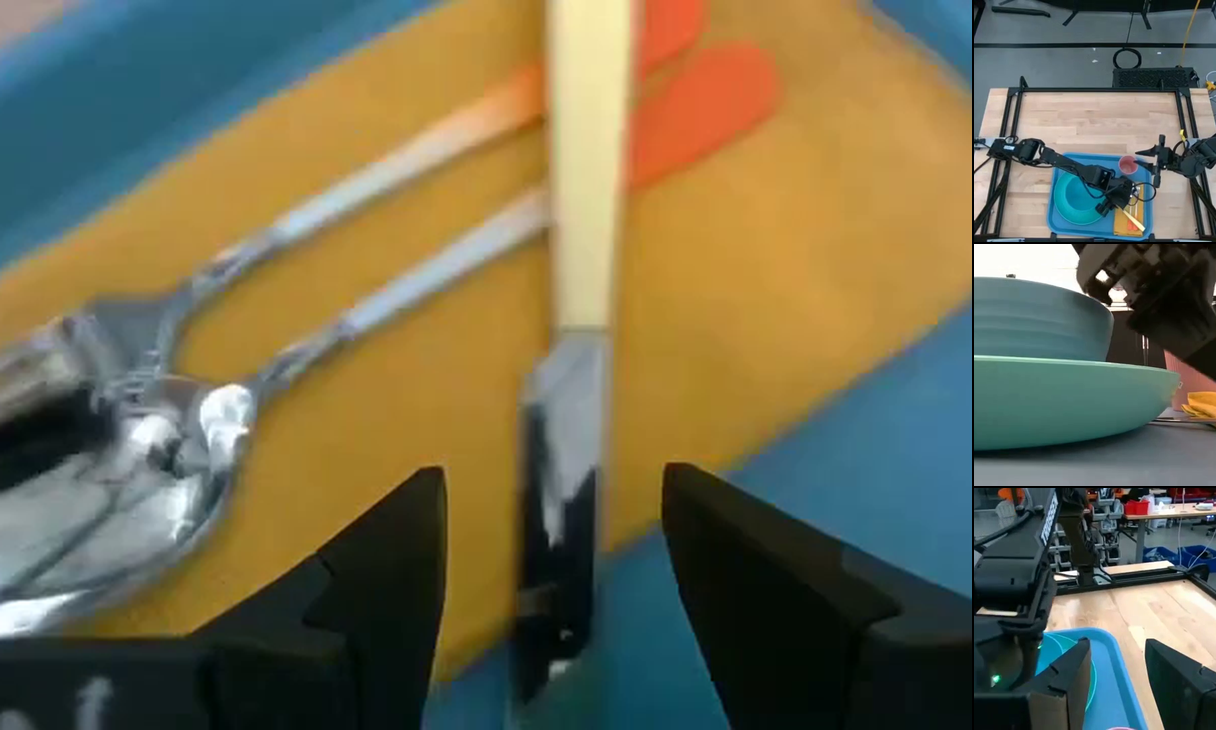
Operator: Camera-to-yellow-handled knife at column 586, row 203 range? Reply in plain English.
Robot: Somewhere near 12.7cm.
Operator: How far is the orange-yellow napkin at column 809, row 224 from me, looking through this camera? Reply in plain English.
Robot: Looks like 13.4cm.
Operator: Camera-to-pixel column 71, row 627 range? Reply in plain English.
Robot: I'd estimate 11.9cm.
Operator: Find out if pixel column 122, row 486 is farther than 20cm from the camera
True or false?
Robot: false
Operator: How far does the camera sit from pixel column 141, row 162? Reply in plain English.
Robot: 14.9cm from the camera.
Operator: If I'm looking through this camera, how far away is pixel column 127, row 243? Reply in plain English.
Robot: Looks like 13.3cm.
